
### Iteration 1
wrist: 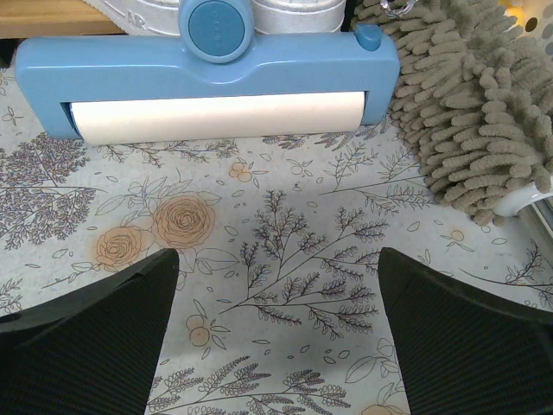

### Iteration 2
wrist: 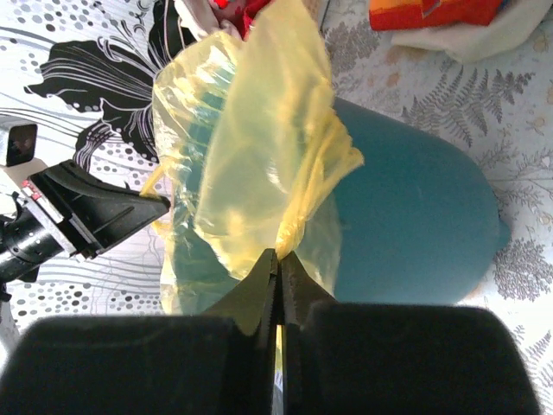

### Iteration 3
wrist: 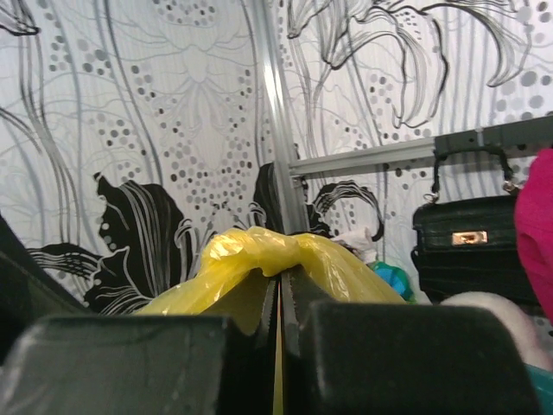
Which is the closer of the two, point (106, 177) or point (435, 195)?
Point (435, 195) is in front.
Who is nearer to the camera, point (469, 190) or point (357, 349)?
I'd say point (357, 349).
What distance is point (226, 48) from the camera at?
Maybe 28.5 inches.
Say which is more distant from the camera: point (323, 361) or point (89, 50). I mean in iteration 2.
Point (89, 50) is the farther one.
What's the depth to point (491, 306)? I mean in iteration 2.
Roughly 13.9 inches from the viewpoint.
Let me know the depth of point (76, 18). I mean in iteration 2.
27.8 inches from the camera.
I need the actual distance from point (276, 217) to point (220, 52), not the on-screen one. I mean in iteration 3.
Close to 15.5 inches.
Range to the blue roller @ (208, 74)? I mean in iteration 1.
Somewhere near 7.7 inches.
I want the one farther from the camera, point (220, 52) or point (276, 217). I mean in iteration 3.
Point (276, 217) is more distant.
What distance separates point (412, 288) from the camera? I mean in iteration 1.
I'd estimate 4.3 inches.
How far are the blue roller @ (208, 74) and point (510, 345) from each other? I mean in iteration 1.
Close to 7.5 inches.
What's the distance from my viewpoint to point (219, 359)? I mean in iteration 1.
That's 6.9 inches.
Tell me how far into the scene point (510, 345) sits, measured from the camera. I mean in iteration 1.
Its depth is about 2.5 inches.
